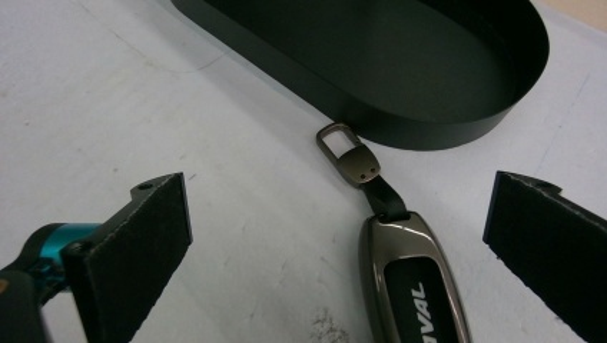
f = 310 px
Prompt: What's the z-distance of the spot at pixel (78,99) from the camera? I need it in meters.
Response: 0.195 m.

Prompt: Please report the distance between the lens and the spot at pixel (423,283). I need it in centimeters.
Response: 14.3 cm.

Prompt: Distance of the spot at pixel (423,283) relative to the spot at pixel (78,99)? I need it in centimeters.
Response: 22.6 cm.

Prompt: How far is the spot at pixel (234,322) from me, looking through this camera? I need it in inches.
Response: 5.6 in.

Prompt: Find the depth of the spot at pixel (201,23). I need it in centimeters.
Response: 22.2 cm.

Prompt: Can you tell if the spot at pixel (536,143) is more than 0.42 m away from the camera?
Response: No.

